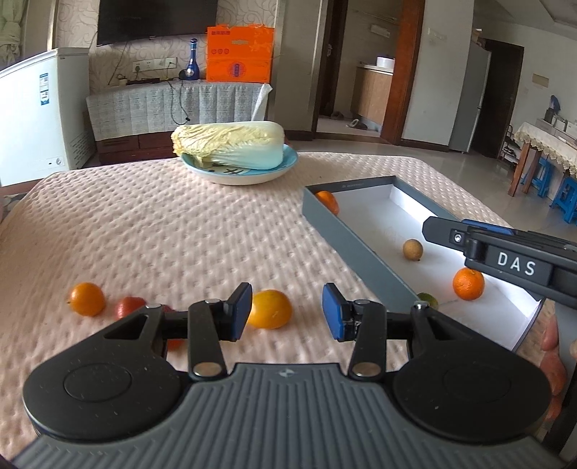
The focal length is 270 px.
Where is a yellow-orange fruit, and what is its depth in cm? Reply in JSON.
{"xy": [271, 308], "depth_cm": 19.8}
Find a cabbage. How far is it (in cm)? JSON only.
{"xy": [227, 143], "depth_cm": 40.8}
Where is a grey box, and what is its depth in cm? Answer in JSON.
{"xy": [346, 234], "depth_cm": 27.1}
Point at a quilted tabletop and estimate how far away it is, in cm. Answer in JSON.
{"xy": [162, 231], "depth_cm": 30.0}
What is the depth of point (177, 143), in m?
0.417
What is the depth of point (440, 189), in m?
0.497
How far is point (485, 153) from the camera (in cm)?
314.2
